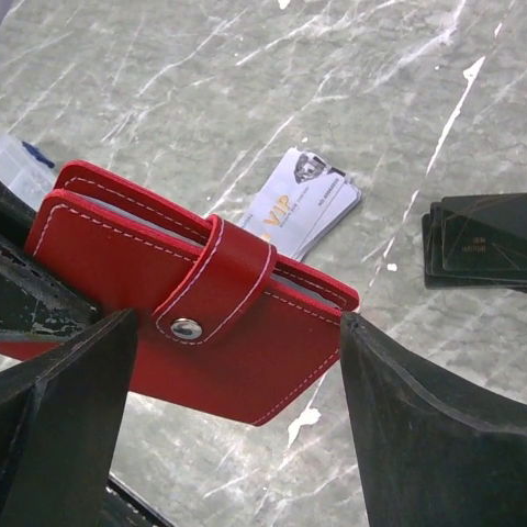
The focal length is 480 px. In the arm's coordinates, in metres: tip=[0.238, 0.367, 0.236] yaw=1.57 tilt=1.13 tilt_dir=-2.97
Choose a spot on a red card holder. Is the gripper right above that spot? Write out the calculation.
Red card holder: at (238, 307)
Spot straight below the gripper: (234, 321)
Error right in the picture ≈ 0.005 m
Error up in the picture ≈ 0.003 m
Picture right, in the arm's axes = (cos(yaw), sin(yaw)) = (cos(1.57), sin(1.57)) = (0.001, 1.000)
Picture up, in the arm's axes = (-sin(yaw), cos(yaw)) = (-1.000, 0.001)
Move = error right × picture right + error up × picture up = 0.005 × (0.001, 1.000) + 0.003 × (-1.000, 0.001) = (-0.003, 0.005) m
New position = tip + move = (0.238, 0.367) + (-0.003, 0.005) = (0.235, 0.372) m
Distance to move = √((-0.003)² + 0.005²) = 0.006 m
Lined up (within 0.02 m)? 0.006 < 0.02, so yes
